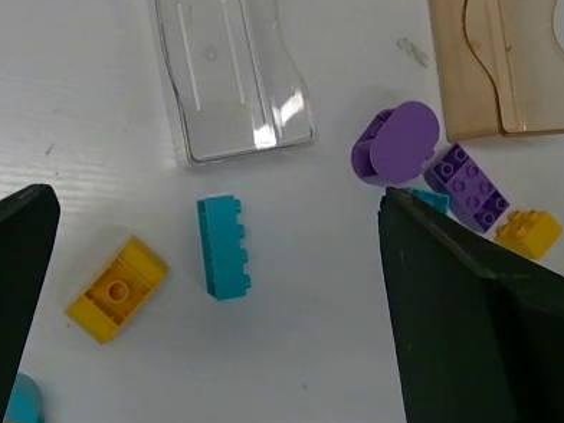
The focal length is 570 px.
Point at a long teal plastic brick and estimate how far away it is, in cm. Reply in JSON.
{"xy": [217, 212], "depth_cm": 35.3}
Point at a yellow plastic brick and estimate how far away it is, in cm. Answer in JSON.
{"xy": [118, 291], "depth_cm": 34.6}
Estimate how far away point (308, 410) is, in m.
0.379
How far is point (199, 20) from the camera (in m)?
0.399
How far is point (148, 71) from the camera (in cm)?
38.6
